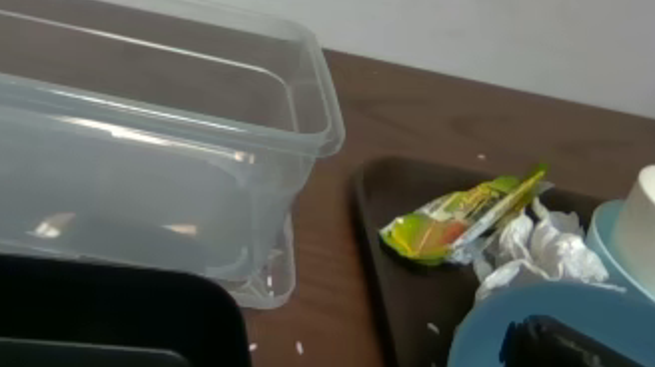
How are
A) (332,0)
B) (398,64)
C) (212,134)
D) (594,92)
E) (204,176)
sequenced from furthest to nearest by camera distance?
1. (594,92)
2. (398,64)
3. (332,0)
4. (204,176)
5. (212,134)

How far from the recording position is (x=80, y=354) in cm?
27.1

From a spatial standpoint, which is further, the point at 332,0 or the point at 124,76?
the point at 332,0

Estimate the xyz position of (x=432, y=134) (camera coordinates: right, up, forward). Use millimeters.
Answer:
(83, 41, 553)

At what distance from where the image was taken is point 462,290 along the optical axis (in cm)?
39.4

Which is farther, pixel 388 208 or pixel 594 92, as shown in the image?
pixel 594 92

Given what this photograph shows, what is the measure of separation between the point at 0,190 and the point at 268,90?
0.543ft

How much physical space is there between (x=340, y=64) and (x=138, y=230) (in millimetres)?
350

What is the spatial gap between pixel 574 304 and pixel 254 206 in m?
0.161

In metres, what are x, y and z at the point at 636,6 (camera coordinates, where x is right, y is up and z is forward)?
(0.287, 0.169, 0.660)

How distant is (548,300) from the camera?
1.108ft

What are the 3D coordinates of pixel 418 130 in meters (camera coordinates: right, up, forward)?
(0.071, 0.044, 0.552)

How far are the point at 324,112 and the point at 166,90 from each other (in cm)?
13.3

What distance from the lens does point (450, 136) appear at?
0.560 meters

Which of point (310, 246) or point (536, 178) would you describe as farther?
point (536, 178)

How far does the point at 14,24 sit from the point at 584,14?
0.525 m

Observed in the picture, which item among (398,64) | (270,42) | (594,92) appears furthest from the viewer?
(594,92)

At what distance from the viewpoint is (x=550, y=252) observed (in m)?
0.375

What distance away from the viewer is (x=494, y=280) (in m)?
0.350

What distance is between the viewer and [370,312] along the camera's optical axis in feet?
1.171

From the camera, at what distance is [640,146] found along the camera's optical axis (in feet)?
2.181

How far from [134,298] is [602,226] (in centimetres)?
26.5

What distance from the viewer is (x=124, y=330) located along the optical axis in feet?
0.914
